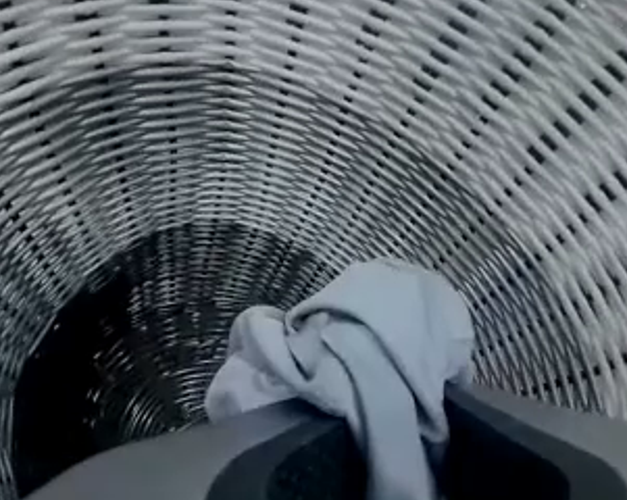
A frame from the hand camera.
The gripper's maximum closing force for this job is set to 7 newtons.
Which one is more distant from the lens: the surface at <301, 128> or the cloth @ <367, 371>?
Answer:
surface at <301, 128>
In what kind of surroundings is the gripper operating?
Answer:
Inside a woven basket.
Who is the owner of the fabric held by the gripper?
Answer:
The owner of the fabric cannot be determined from the photo.
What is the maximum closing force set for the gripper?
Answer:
The maximum closing force is set to 7 newtons.
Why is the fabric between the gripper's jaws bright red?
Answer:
It is not red; it is pale bluish-white.
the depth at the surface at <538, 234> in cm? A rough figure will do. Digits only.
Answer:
14
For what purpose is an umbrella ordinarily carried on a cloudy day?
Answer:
An umbrella is ordinarily carried to keep a person dry if it rains.
